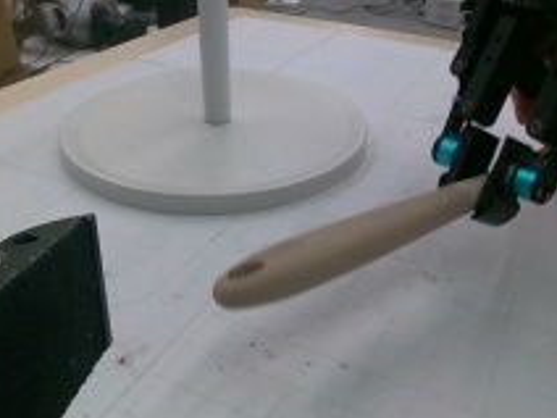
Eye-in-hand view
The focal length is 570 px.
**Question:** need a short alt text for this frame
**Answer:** A robot gripper holds a long beige handle over a white table, near a round white base with a pole.

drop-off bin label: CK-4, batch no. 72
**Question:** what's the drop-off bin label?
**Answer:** The drop-off bin label is CK-4.

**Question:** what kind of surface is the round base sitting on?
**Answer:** A white tabletop with a light wood edge

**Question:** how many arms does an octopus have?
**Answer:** An octopus has eight arms.

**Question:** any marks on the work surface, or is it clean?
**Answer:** It has faint lines and some small dark specks and smudges on it.

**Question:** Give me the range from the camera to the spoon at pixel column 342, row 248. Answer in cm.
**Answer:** About 21.2 centimeters.

